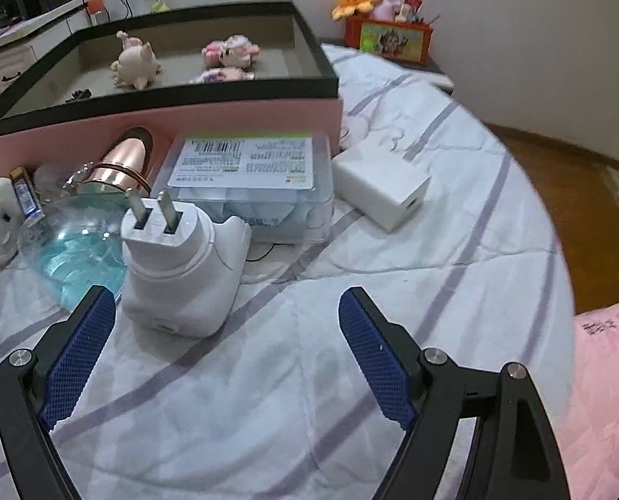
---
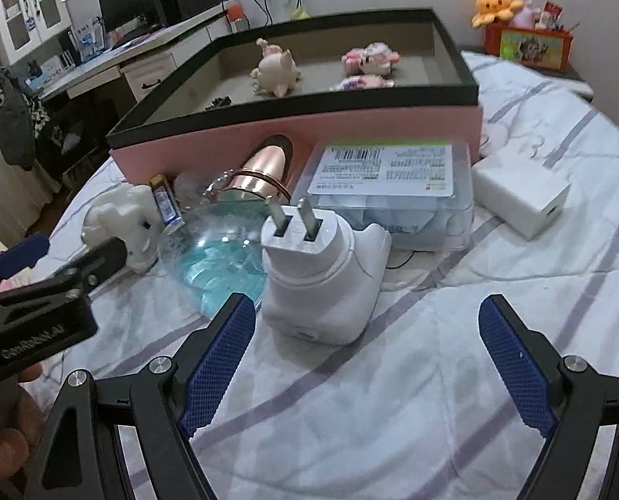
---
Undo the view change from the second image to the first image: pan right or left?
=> left
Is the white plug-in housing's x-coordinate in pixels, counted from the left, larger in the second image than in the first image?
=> yes
